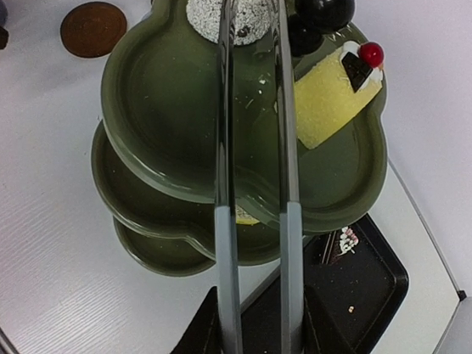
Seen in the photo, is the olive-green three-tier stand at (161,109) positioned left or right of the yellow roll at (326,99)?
left

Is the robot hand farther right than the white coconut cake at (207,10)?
yes

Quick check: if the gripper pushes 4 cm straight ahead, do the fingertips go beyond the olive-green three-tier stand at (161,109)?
no

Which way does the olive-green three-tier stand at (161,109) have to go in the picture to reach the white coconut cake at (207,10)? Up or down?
up

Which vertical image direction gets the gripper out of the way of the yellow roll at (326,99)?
down

